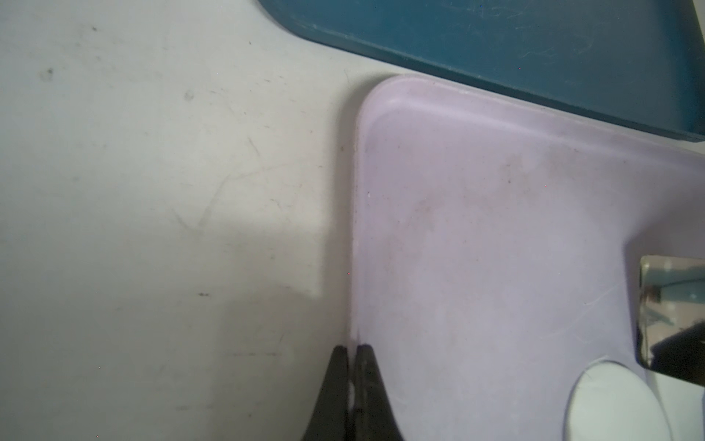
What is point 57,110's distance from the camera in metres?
0.084

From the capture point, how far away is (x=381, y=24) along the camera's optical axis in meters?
0.123

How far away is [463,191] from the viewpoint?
122 mm

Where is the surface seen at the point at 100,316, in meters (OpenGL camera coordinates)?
(-0.080, -0.031, -0.080)

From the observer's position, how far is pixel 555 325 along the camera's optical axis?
4.88 inches

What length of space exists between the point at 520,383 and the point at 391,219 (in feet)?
0.306

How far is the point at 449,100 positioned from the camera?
12.5 centimetres

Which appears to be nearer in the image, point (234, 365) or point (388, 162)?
point (234, 365)

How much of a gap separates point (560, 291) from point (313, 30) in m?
0.171

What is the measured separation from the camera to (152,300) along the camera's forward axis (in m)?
0.085

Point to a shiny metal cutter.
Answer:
[666,305]

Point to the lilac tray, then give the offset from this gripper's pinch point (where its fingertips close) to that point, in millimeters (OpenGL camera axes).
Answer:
(496, 229), offset (74, 44, -28)

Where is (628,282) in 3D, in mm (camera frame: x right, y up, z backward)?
(164, -36, -144)

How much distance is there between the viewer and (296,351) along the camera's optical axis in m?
0.096

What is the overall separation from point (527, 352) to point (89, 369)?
17.2 cm

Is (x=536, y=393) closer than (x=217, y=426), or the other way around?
(x=217, y=426)

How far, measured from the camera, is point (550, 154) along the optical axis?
5.65 inches

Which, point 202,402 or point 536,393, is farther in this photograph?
point 536,393
